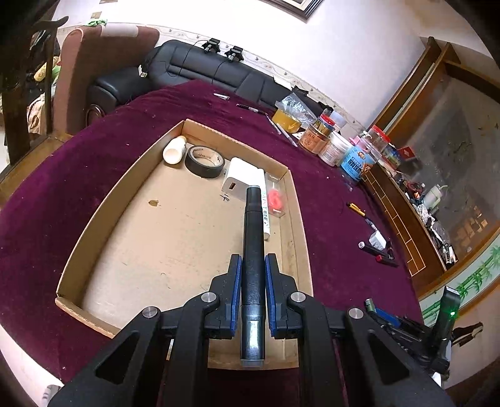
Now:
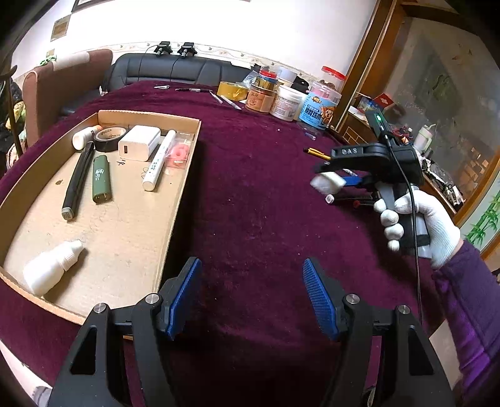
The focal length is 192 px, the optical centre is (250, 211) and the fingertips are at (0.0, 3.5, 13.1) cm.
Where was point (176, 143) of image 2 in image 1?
[269, 187]
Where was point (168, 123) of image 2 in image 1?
[259, 160]
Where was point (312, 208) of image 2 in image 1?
[356, 263]
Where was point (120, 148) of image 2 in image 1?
[224, 182]
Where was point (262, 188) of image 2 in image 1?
[329, 243]
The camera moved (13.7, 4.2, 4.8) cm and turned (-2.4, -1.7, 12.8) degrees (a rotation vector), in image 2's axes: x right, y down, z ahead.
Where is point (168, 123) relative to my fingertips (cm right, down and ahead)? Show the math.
Same point in image 1: (259, 160)
Lens distortion: too large to triangulate
Estimated depth ≈ 26.8 cm
Right of the camera ≈ -13.4 cm
Down from the camera ≈ -14.4 cm
Offset = (right, down, depth) − fingertips = (-13.4, -14.4, 26.8) − (0.0, 3.5, 13.1) = (-13.4, -17.9, 13.7) cm
Would the fingertips close on that exact spot? no
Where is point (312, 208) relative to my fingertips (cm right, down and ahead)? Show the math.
Same point in image 1: (356, 263)
Lens distortion: too large to triangulate
Estimated depth ≈ 26.5 cm
Right of the camera ≈ 8.9 cm
Down from the camera ≈ -0.4 cm
Offset = (right, down, depth) − fingertips = (8.9, -0.4, 26.5) − (0.0, 3.5, 13.1) = (8.9, -3.9, 13.4) cm
Would the fingertips close on that exact spot? no
